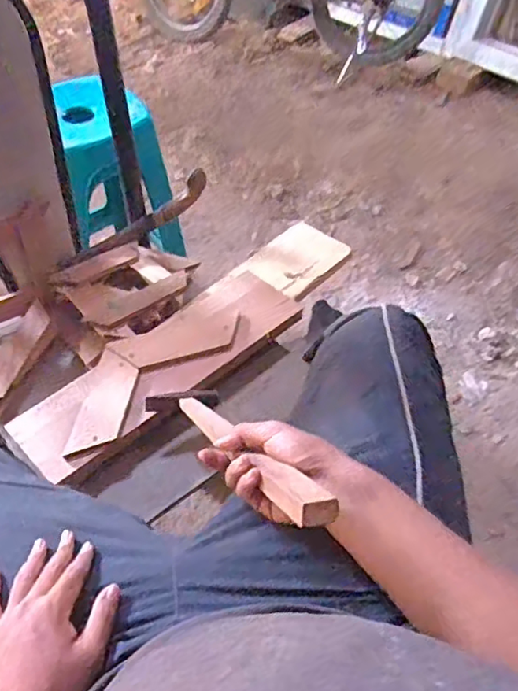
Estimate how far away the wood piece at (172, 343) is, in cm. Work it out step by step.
Edge pixels: (107, 349), (238, 312)
Actual span ≈ 18.4 cm
Span in pixels = √((238 − 107)² + (349 − 312)²) = 136 px
Focal length ≈ 600 px
Depth = focal length × actual span / span in pixels = 600 × 18.4 / 136 = 81.2 cm
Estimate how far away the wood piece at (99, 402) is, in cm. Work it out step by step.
Edge pixels: (111, 352), (67, 458)
Actual span ≈ 14.2 cm
Span in pixels = √((111 − 67)² + (458 − 352)²) = 115 px
Depth = focal length × actual span / span in pixels = 600 × 14.2 / 115 = 74.1 cm
